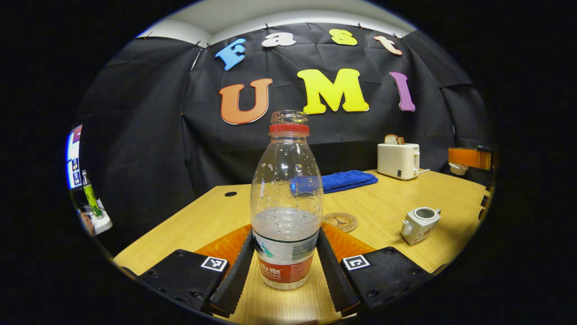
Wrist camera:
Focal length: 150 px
Question: Depth estimate for the spot at pixel (333,199), please.
Answer: About 37.9 cm.

Question: Quick sanity check: the spot at pixel (280,262) more than 20 cm out from the camera?
Answer: No.

Question: What depth does the camera see the spot at pixel (355,176) at?
Answer: About 48.6 cm.

Question: The spot at pixel (280,262) is how far from the spot at pixel (355,176)?
Answer: About 47.1 cm.

Question: What's the range from the camera to the spot at pixel (355,90)?
Answer: About 54.8 cm.

Question: Along the viewing direction, how far away is the spot at pixel (292,247)?
Answer: About 9.2 cm.

